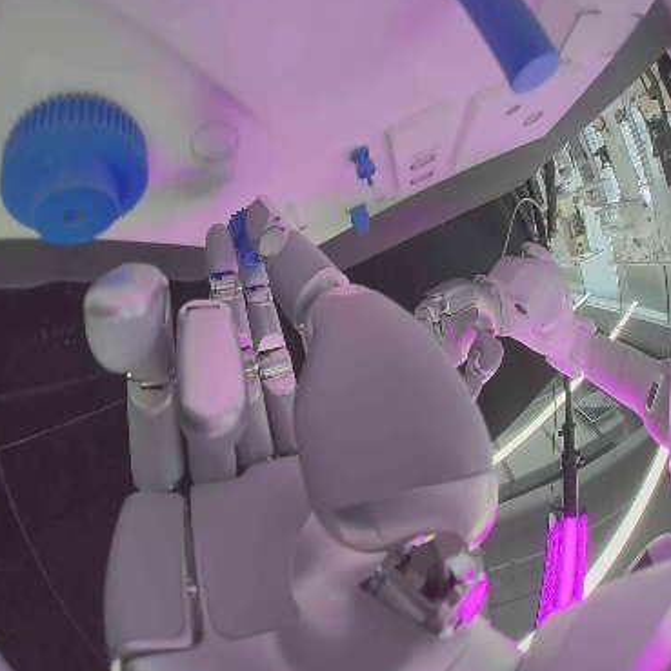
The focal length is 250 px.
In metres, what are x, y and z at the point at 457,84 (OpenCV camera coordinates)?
(0.075, -0.115, 0.104)

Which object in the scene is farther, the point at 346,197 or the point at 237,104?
the point at 346,197

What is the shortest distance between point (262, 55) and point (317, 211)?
0.169 meters

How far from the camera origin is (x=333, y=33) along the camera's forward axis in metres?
0.060

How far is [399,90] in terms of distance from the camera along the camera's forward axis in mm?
100

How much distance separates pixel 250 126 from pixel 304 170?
6.2 cm

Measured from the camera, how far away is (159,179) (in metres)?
0.089

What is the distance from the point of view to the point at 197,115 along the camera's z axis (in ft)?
0.229

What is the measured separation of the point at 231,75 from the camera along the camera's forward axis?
0.201 feet

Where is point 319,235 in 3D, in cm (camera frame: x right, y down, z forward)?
(-2.0, -10.3, 30.4)

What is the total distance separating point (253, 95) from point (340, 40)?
38 millimetres

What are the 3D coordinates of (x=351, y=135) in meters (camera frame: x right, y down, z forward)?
(0.011, -0.096, 0.128)

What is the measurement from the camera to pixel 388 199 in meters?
0.270

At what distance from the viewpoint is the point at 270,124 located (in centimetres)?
9.5

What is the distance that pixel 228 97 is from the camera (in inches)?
2.74

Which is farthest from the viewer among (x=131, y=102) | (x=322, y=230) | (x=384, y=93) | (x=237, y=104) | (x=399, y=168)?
(x=322, y=230)

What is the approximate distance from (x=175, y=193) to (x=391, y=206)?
26.9cm

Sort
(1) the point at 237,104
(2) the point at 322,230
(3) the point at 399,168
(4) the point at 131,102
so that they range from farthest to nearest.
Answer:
(2) the point at 322,230 > (3) the point at 399,168 > (1) the point at 237,104 > (4) the point at 131,102

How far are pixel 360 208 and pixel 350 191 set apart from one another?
4.6cm

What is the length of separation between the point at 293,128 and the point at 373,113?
4.7 centimetres

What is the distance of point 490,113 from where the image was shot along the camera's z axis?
0.140 m

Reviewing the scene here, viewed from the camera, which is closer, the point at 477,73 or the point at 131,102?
the point at 131,102
